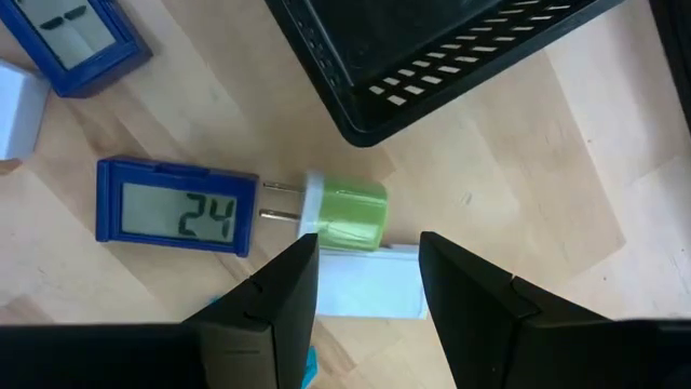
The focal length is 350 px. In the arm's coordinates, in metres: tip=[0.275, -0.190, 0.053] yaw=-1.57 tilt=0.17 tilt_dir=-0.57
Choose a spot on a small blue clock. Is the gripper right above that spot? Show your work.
Small blue clock: at (168, 204)
Where the gripper would land: (360, 217)
Error right in the image ≈ -0.082 m
Error up in the image ≈ 0.004 m
Image right, in the arm's axes = (cos(yaw), sin(yaw)) = (cos(-1.57), sin(-1.57)) = (0.001, -1.000)
Image up, in the arm's axes = (-sin(yaw), cos(yaw)) = (1.000, 0.001)
Move = error right · image right + error up · image up = -0.082 · (0.001, -1.000) + 0.004 · (1.000, 0.001) = (0.004, 0.082) m
Goal = tip + move = (0.275, -0.190) + (0.004, 0.082) = (0.279, -0.108) m
Distance to move = √(0.004² + 0.082²) = 0.082 m
Lined up (within 0.02 m)? 0.082 ≥ 0.02, so no
